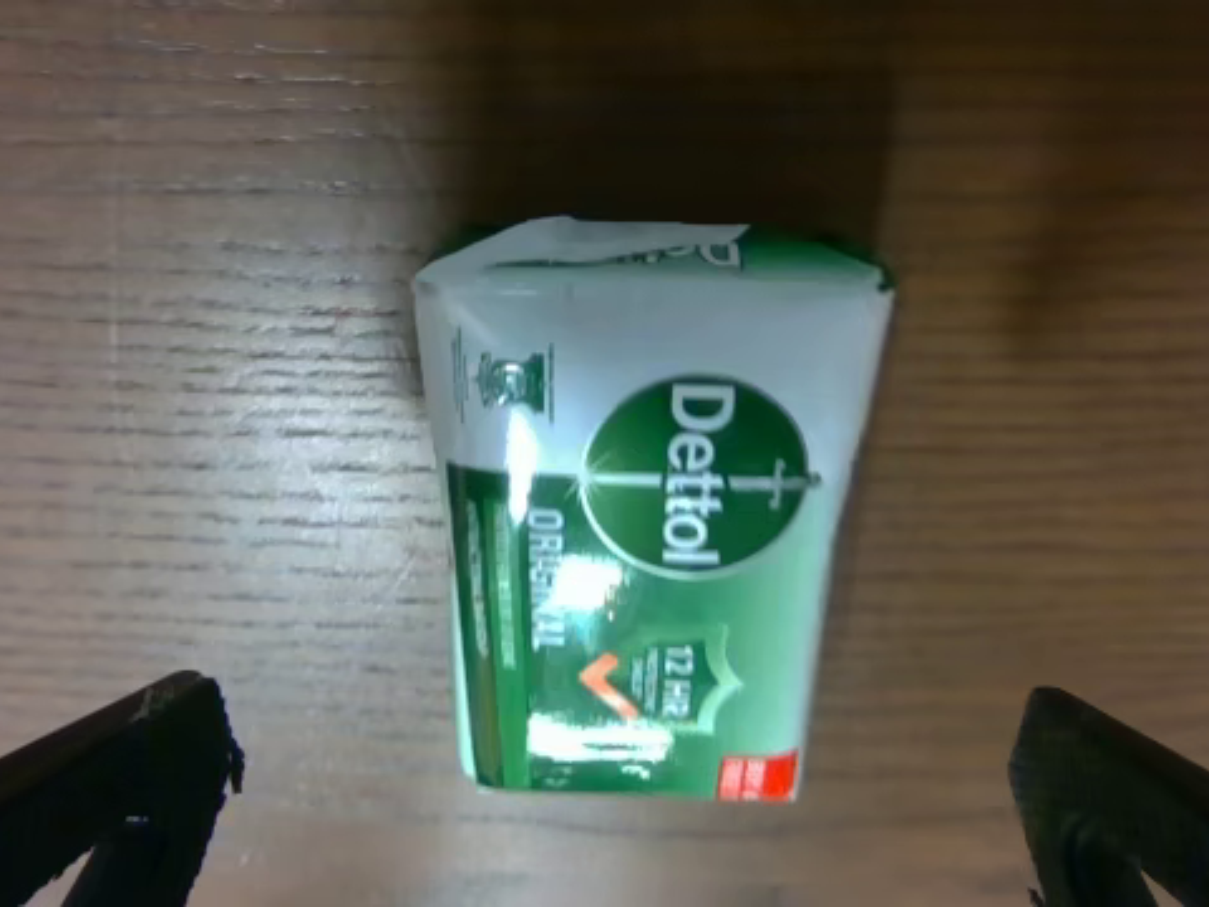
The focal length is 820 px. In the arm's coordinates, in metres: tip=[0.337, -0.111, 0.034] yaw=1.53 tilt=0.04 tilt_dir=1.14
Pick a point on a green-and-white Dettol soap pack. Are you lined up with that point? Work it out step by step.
Green-and-white Dettol soap pack: pixel (653, 351)
Going straight down, the gripper lands at: (603, 644)
Error right in the image ≈ 0.005 m
Error up in the image ≈ 0.042 m
Image right, in the arm's axes = (cos(yaw), sin(yaw)) = (cos(1.53), sin(1.53)) = (0.041, 0.999)
Image up, in the arm's axes = (-sin(yaw), cos(yaw)) = (-0.999, 0.041)
Move = error right × image right + error up × image up = 0.005 × (0.041, 0.999) + 0.042 × (-0.999, 0.041) = (-0.042, 0.007) m
Target = tip + move = (0.337, -0.111) + (-0.042, 0.007) = (0.295, -0.104) m
Distance to move = √((-0.042)² + 0.007²) = 0.043 m
Lined up (within 0.02 m)? 0.043 ≥ 0.02, so no
